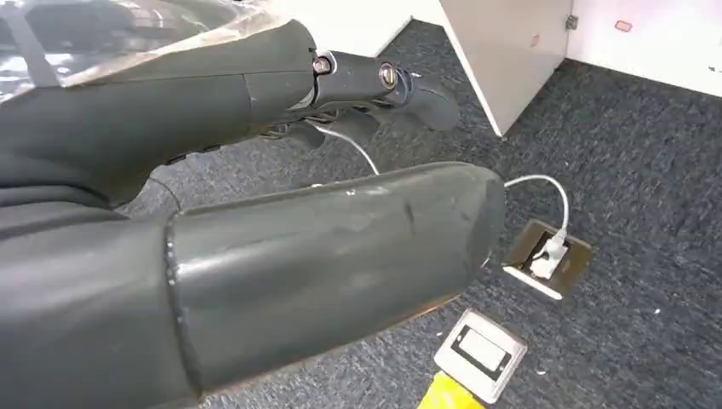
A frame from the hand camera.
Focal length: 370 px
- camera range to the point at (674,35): 670mm.
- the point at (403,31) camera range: 1090mm.
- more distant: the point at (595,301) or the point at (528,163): The point at (528,163).
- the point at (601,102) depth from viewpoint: 771mm.
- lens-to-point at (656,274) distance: 596mm.
